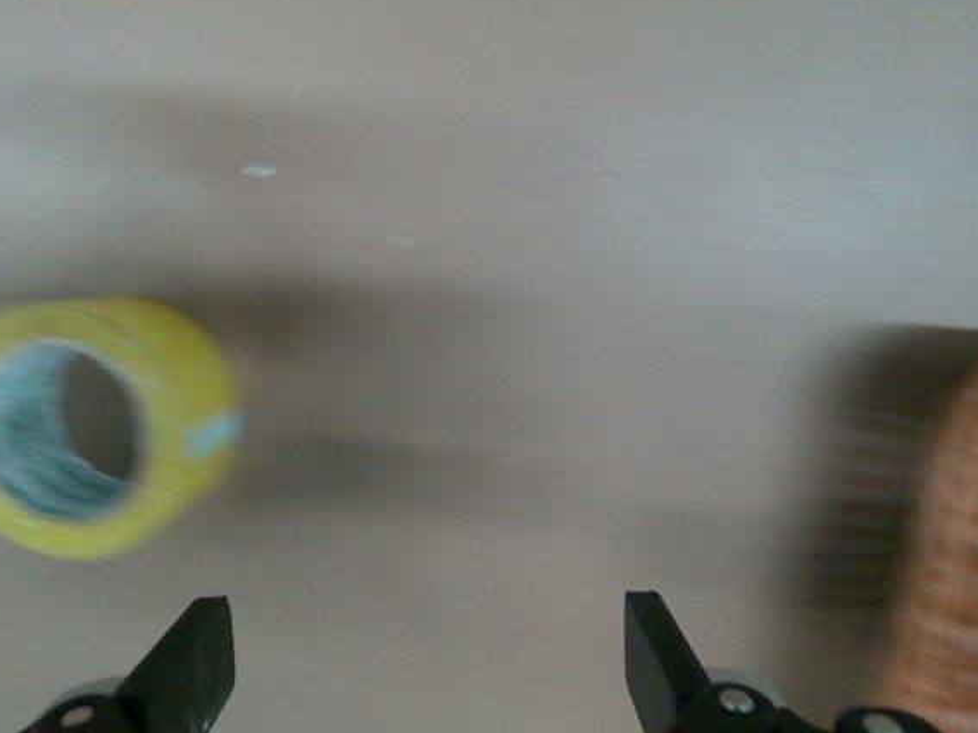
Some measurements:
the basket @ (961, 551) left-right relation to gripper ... right
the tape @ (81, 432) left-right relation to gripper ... left
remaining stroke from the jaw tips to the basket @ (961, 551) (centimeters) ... 5.4
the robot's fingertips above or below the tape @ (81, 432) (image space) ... below
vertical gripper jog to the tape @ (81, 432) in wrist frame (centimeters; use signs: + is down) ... -1.3
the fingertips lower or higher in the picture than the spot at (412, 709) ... higher
